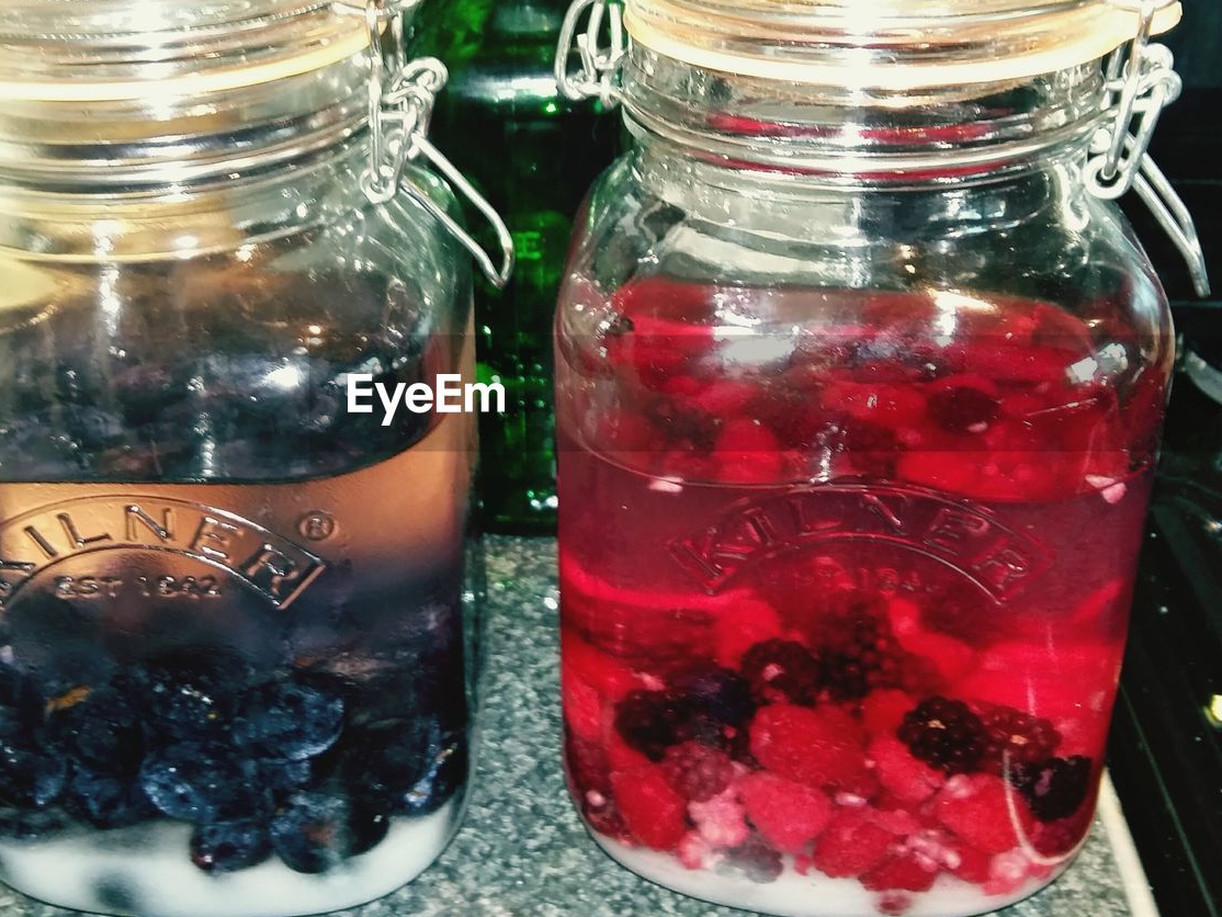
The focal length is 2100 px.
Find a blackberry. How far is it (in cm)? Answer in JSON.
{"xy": [675, 723], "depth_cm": 43.5}
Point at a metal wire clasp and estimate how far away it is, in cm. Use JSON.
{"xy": [1145, 106], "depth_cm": 41.7}
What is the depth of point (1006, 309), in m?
0.416
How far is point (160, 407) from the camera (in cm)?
41.7
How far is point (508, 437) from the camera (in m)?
0.555
